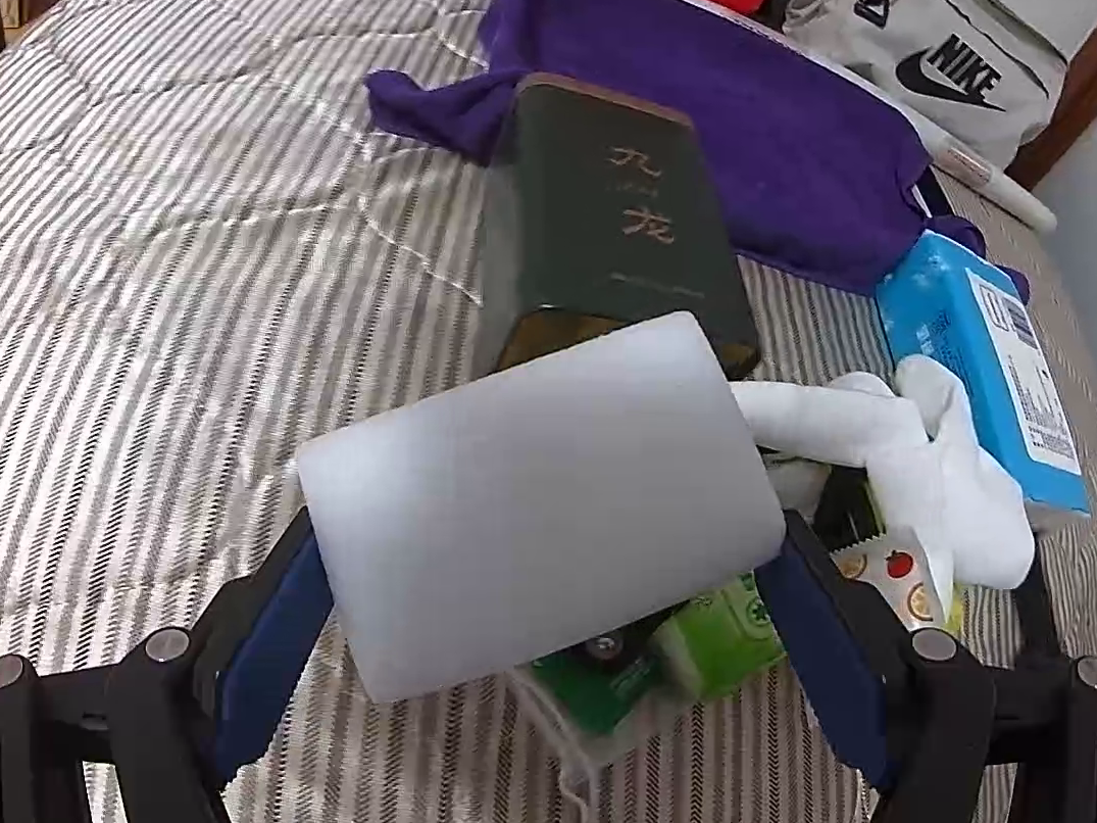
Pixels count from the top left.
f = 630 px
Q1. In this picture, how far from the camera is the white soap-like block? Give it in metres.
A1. 0.10

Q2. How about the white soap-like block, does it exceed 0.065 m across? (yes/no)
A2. no

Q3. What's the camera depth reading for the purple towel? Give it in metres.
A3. 0.39

